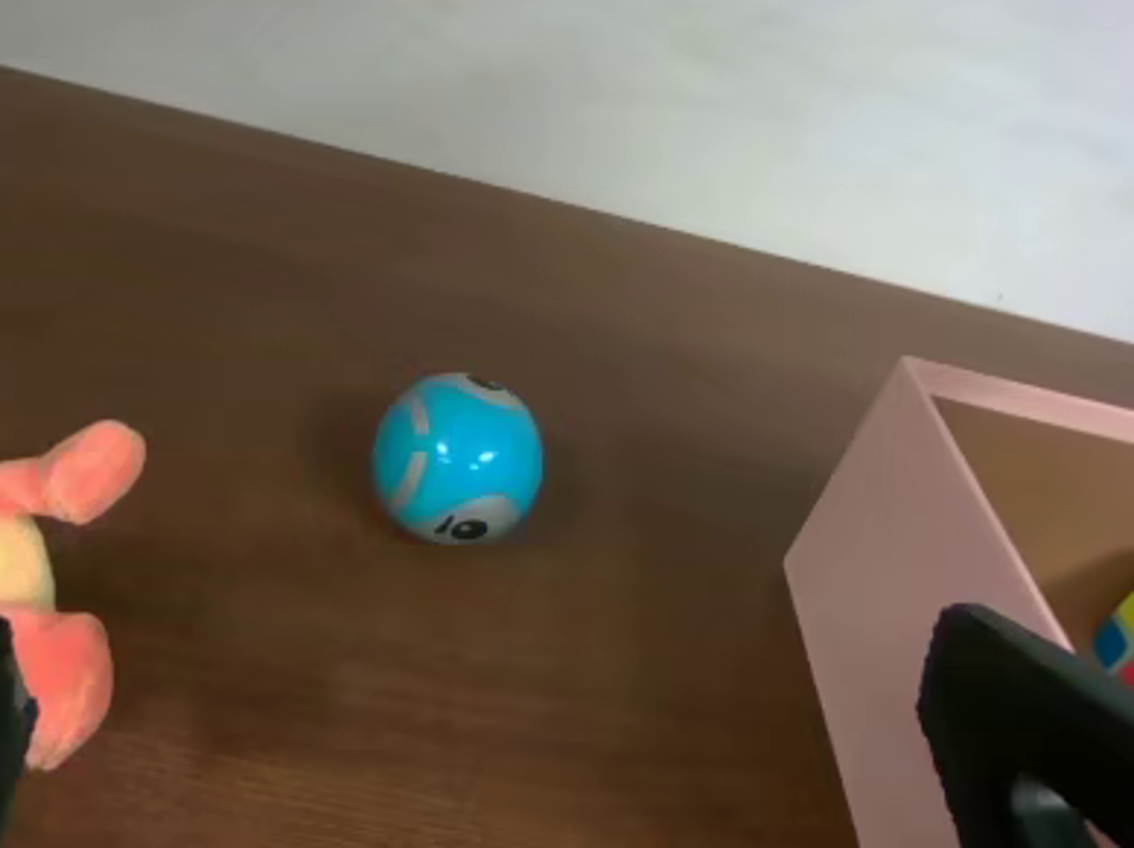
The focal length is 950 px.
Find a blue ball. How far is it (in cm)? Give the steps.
Pixel: (459, 458)
Opposite edges: (457, 374), (457, 543)
Apparent size = 543 - 374 = 169 px
Real size: about 5.7 cm
Distance from the camera = focal length * real size / apparent size = 950 * 5.7 / 169 = 32.0 cm
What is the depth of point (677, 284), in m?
0.565
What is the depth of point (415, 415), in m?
0.317
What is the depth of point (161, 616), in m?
0.288
